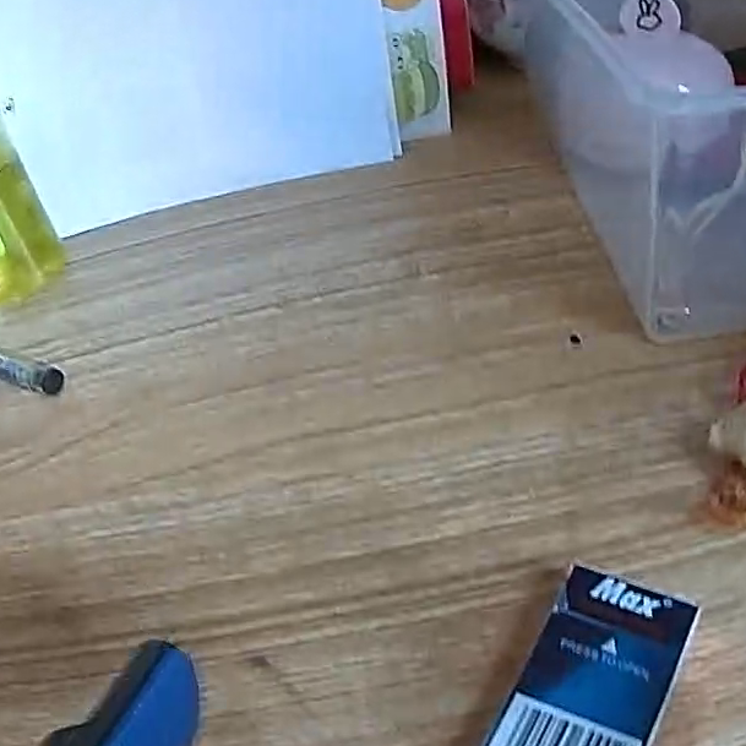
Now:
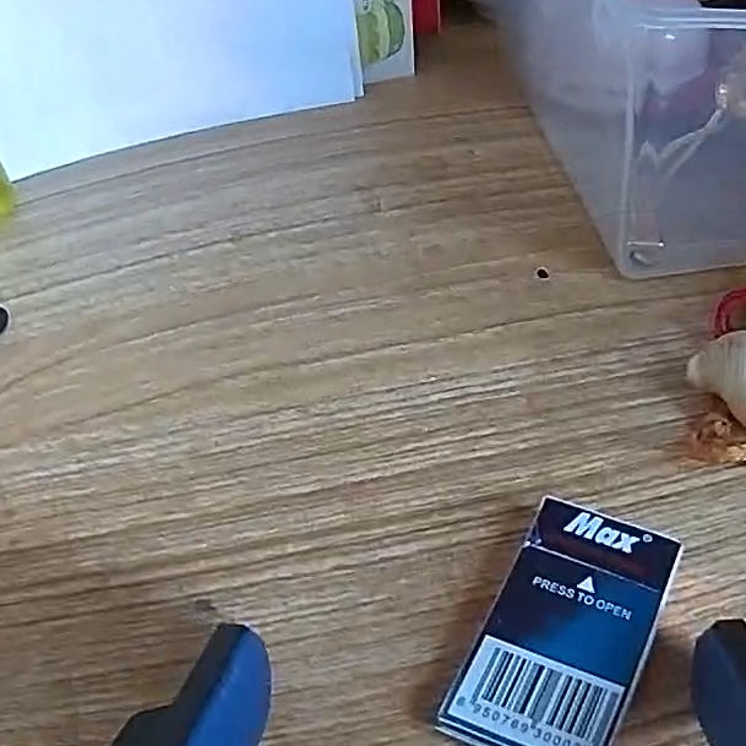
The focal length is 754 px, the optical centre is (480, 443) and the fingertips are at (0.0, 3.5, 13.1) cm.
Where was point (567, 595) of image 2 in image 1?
[591, 656]
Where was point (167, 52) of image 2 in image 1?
[208, 113]
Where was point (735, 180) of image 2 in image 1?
out of view
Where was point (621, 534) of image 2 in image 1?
[643, 599]
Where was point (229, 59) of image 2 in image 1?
[269, 120]
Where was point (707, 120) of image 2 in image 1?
[731, 180]
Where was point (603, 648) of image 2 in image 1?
[623, 705]
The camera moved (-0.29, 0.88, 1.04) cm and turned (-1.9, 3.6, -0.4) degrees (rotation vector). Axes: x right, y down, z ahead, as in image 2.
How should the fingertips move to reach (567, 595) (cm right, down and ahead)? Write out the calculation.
In image 1: (591, 656)
Lens distortion: too large to triangulate
Depth ~ 12.2 cm
Right of the camera = (x - centre x) * depth / focal length = (567 - 480) * 12.2 / 754 = 1.4 cm
Down from the camera = (y - centre y) * depth / focal length = (595 - 443) * 12.2 / 754 = 2.5 cm
From the fingertips = (right, down, depth) - fingertips = (1.4, 2.5, 12.2) - (0.0, 3.5, 13.1) = (1.4, -1.0, -0.9) cm
If I closed now, would that point be between the fingertips? maybe
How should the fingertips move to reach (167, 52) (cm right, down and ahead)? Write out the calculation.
In image 1: (208, 113)
Lens distortion: too large to triangulate
Depth ~ 22.0 cm
Right of the camera ~ -10.9 cm
Down from the camera ~ -13.6 cm
From the fingertips = (right, down, depth) - fingertips = (-10.9, -13.6, 22.0) - (0.0, 3.5, 13.1) = (-10.9, -17.1, 8.9) cm
If I closed now, would that point be between the fingertips? no
